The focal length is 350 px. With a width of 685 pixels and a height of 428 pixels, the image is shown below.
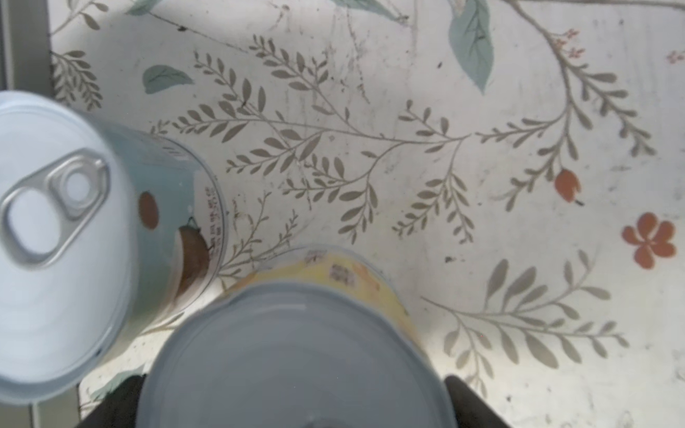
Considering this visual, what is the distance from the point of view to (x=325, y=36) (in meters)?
0.14

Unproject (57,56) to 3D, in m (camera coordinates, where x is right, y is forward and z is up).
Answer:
(-0.129, 0.140, 0.067)

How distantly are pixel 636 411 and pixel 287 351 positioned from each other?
13.4 cm

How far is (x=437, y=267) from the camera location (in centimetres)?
14.0

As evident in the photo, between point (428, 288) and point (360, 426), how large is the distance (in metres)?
0.07

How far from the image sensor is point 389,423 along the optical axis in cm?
7.6

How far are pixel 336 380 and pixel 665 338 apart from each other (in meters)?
0.13

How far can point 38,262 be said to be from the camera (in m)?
0.08

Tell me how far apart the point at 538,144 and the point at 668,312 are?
68 millimetres

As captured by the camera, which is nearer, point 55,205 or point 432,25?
point 55,205

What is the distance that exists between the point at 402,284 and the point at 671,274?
0.293ft

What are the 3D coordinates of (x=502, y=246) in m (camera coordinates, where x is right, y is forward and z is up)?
(0.057, 0.139, -0.011)

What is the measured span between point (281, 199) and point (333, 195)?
0.070 ft

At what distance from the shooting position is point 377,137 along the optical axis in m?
0.14

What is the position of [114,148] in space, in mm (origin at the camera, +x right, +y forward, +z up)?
(-59, 82, 16)

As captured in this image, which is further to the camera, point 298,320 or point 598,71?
point 598,71

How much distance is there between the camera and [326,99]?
0.14 meters

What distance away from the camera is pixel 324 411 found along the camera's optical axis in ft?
0.24

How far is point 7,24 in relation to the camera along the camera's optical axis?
121mm

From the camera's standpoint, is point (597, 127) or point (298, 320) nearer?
point (298, 320)

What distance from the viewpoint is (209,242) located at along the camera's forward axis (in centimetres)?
12.7
